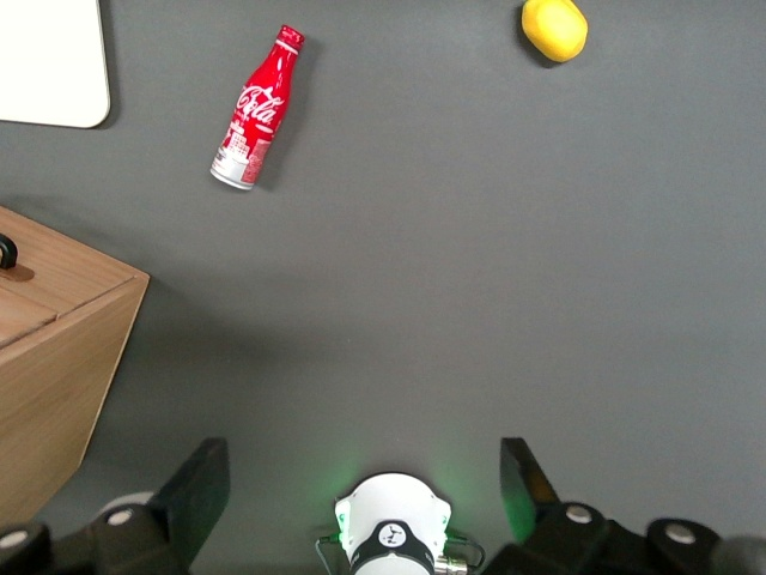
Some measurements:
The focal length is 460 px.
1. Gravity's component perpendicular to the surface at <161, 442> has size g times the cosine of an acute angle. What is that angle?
0 deg
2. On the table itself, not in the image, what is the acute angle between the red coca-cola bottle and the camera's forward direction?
27 deg
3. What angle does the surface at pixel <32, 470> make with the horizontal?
90 deg
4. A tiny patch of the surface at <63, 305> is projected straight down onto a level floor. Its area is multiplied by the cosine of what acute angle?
88 deg
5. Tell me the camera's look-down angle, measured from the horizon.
71 deg
